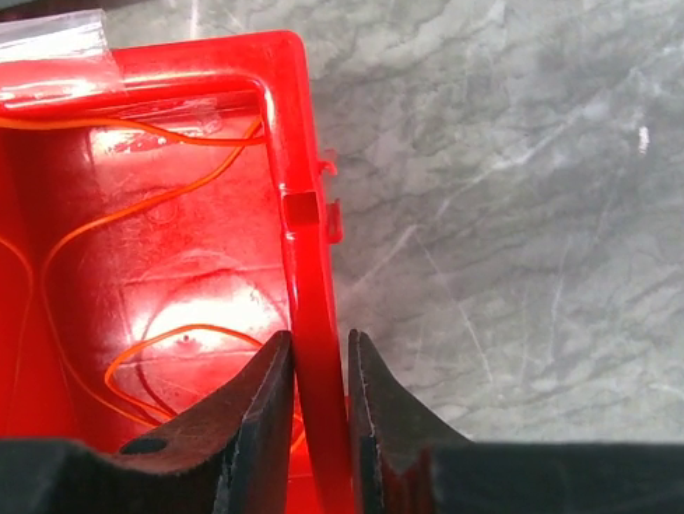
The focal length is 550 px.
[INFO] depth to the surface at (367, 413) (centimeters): 9
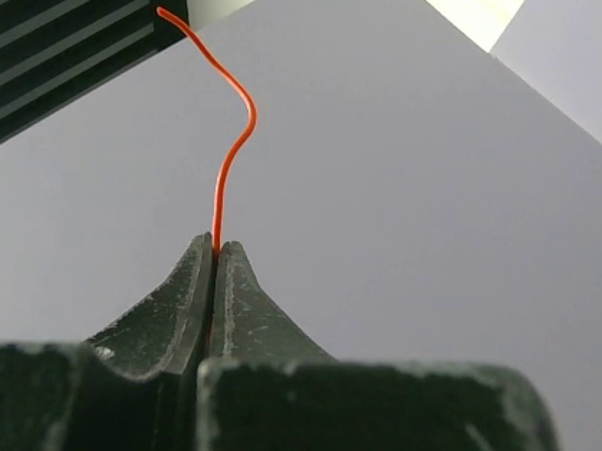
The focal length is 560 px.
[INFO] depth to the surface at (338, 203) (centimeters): 85
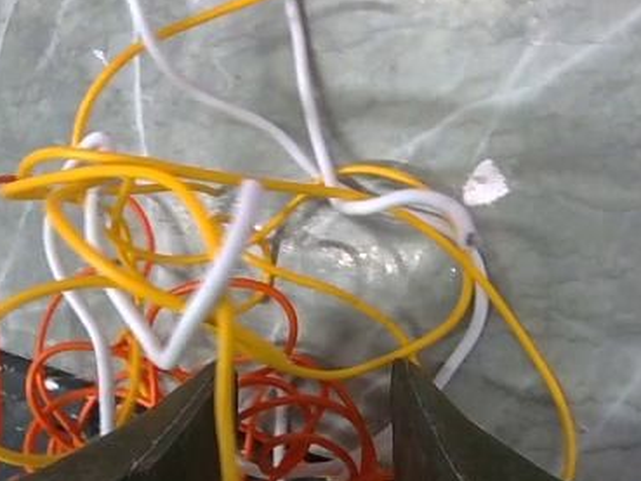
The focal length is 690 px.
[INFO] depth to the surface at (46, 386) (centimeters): 20
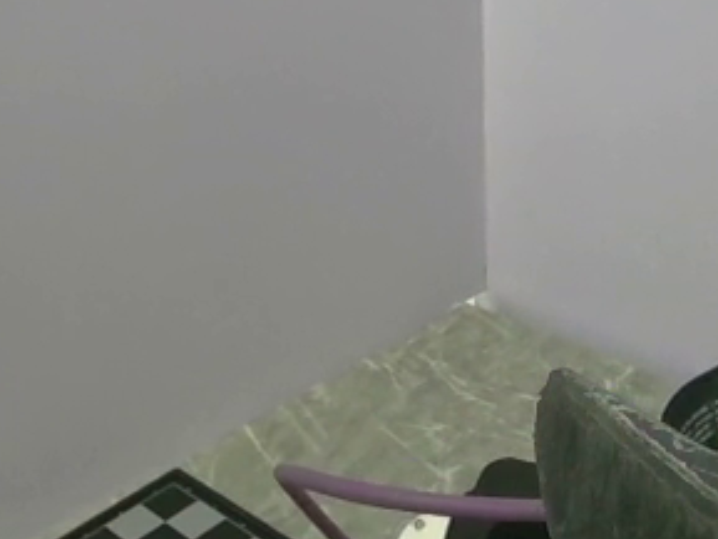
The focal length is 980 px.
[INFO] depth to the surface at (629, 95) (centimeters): 93
